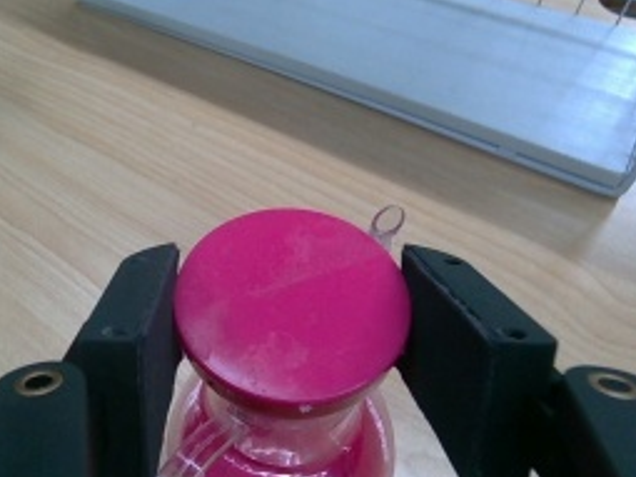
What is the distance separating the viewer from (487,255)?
27.2 cm

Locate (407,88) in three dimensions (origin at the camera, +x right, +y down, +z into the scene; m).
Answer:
(0.051, -0.087, 0.331)

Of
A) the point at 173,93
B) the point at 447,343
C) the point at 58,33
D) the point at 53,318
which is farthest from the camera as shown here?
the point at 58,33

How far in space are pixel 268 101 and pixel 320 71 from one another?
3.7cm

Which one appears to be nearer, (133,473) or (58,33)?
(133,473)

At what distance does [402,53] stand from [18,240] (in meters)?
0.255

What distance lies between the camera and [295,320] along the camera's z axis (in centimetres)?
8.5

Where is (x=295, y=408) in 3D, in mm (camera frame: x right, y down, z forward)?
(-3, 24, 76)

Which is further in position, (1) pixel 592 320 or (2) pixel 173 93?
(2) pixel 173 93

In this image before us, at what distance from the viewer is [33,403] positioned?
0.188 feet

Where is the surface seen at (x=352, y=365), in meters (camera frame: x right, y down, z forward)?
(0.005, 0.019, 0.081)

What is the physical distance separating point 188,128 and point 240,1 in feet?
0.423

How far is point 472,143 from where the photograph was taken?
321 millimetres

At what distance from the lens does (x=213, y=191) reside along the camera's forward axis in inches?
11.25

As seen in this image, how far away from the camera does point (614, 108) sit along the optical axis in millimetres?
333

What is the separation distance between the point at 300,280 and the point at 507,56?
1.051 ft

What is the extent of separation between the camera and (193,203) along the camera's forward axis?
0.913 feet

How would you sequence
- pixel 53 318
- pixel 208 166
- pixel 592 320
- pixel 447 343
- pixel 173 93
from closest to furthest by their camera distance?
pixel 447 343
pixel 53 318
pixel 592 320
pixel 208 166
pixel 173 93

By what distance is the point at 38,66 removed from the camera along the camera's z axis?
35.2 cm

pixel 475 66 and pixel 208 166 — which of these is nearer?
pixel 208 166

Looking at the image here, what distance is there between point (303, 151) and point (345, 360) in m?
0.241

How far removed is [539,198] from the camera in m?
0.301

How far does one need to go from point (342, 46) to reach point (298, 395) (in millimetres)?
319
